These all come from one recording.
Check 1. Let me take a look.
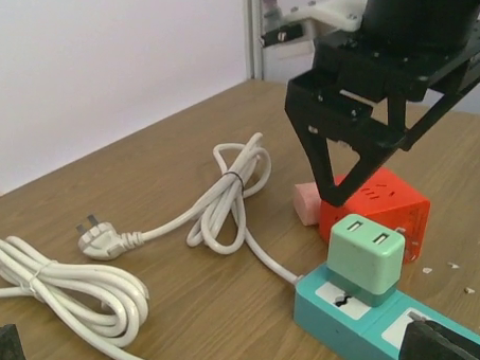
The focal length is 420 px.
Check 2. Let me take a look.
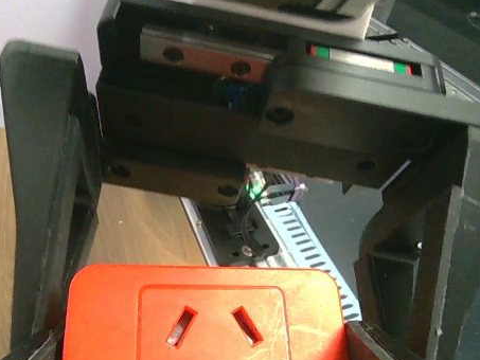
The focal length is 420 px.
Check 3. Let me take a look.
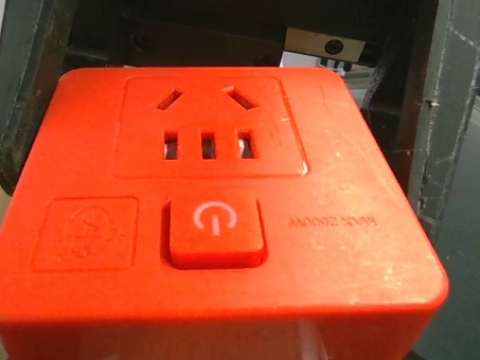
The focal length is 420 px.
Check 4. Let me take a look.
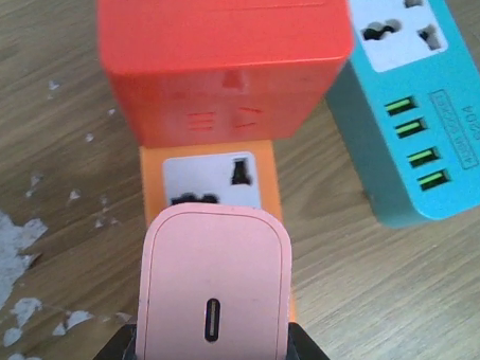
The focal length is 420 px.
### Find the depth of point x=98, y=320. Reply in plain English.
Point x=98, y=320 lies at roughly 164 millimeters from the camera.

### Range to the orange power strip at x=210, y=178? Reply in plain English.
The camera is separated from the orange power strip at x=210, y=178 by 150 millimeters.

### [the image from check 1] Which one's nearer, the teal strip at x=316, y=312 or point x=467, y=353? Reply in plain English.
Comparing how far the teal strip at x=316, y=312 and point x=467, y=353 are from the camera, the nearer is point x=467, y=353.

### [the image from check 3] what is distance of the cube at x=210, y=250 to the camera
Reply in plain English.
Along the camera's viewing axis, the cube at x=210, y=250 is 49 millimeters out.

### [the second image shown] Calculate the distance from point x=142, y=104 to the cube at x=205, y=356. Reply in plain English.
The straight-line distance between point x=142, y=104 and the cube at x=205, y=356 is 77 millimeters.

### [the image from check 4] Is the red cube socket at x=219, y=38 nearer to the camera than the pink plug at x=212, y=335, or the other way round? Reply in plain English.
Of the red cube socket at x=219, y=38 and the pink plug at x=212, y=335, the one nearer the lens is the pink plug.

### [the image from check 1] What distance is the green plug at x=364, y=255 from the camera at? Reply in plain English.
By my estimate, the green plug at x=364, y=255 is 251 millimeters from the camera.

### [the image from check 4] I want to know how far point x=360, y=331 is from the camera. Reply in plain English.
Point x=360, y=331 lies at roughly 179 millimeters from the camera.

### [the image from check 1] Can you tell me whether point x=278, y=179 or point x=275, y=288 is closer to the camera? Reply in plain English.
When point x=278, y=179 and point x=275, y=288 are compared by distance to the camera, the closer is point x=275, y=288.

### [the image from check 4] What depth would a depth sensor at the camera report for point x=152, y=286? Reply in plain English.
Point x=152, y=286 is at a depth of 74 millimeters.

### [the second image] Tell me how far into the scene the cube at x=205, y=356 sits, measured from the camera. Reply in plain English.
Seen from the camera, the cube at x=205, y=356 lies at a depth of 80 millimeters.

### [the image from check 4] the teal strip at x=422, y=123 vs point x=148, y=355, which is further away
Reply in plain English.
Measured from the camera, the farther of the teal strip at x=422, y=123 and point x=148, y=355 is the teal strip at x=422, y=123.

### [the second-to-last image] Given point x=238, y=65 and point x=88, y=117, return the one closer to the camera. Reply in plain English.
Checking point x=238, y=65 against point x=88, y=117, the one with less depth is point x=88, y=117.

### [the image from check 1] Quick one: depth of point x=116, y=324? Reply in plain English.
Point x=116, y=324 has a depth from the camera of 271 millimeters.

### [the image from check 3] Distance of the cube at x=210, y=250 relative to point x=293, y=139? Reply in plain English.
The straight-line distance between point x=293, y=139 and the cube at x=210, y=250 is 27 millimeters.

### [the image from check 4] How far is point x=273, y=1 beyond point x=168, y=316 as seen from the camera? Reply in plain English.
Relative to the camera, point x=273, y=1 is deeper than point x=168, y=316 by 25 millimeters.

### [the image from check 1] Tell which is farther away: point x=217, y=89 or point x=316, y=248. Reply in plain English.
For point x=217, y=89 versus point x=316, y=248, the deeper object is point x=217, y=89.

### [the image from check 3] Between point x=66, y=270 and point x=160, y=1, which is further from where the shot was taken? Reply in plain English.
For point x=160, y=1 versus point x=66, y=270, the deeper object is point x=160, y=1.

